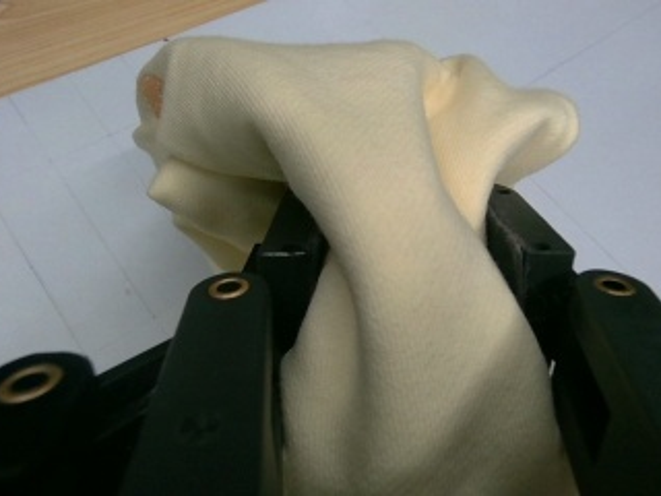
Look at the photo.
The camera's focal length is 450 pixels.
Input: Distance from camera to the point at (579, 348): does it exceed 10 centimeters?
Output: no
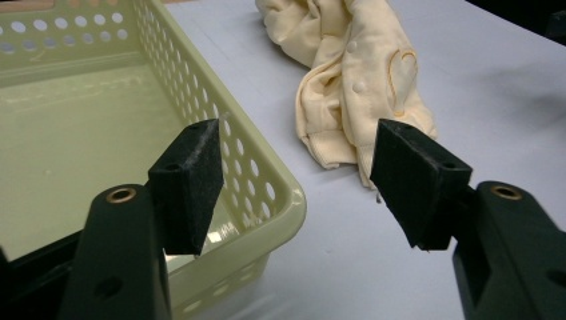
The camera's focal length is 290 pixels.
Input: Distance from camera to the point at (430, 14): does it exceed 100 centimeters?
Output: no
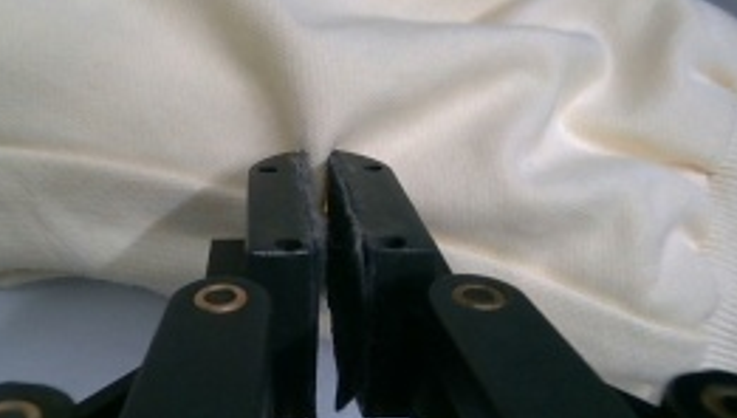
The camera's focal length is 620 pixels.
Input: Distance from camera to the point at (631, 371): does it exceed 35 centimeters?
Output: no
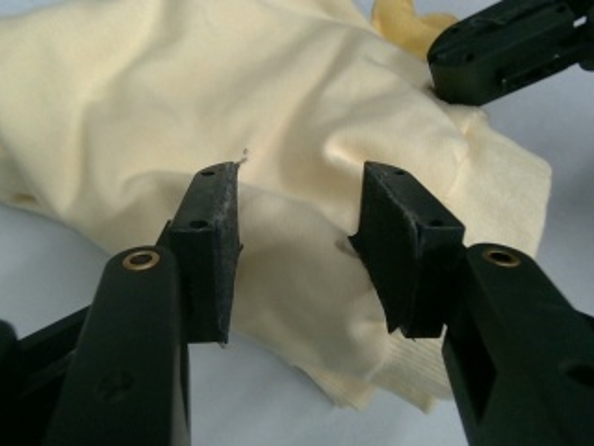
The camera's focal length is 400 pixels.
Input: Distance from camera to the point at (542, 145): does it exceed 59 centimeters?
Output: no
